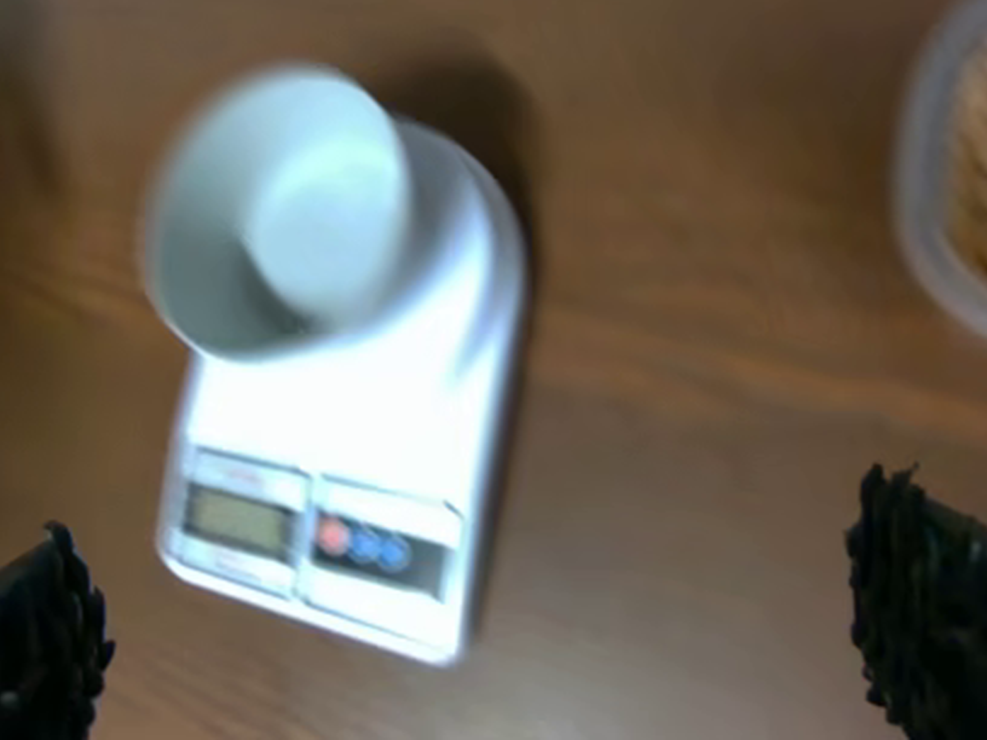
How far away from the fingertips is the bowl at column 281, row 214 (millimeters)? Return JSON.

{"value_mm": 283}

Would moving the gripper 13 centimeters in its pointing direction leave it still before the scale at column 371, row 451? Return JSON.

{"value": true}

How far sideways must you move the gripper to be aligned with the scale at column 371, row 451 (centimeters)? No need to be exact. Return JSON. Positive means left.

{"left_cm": 3}

